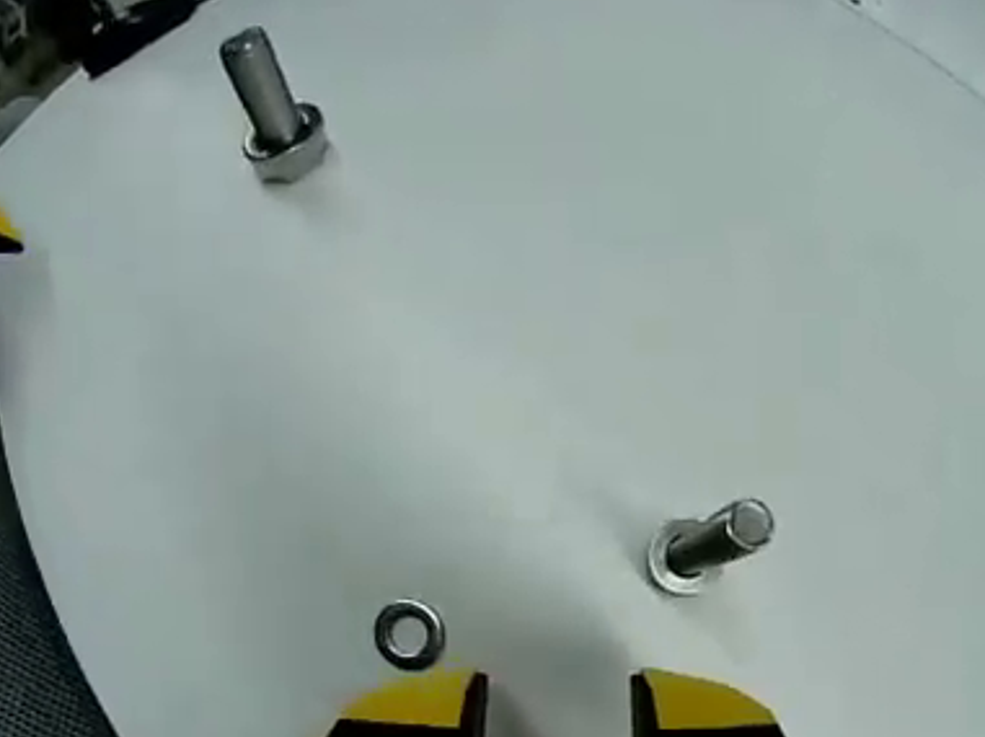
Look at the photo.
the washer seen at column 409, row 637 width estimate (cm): 2.0
